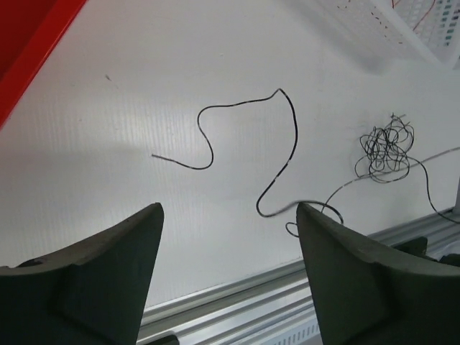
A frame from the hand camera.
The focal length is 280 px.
To look directly at the white basket at x=382, y=28, should a person sharing the camera's viewpoint turn right or left? Answer: right
If the photo were rotated a quarter turn counterclockwise, would the white basket at x=382, y=28 end up nearer the bottom or top? Answer: top
With x increasing rightward, is the step dx from the image centre to the red tray at x=23, y=31 positive? Answer: no
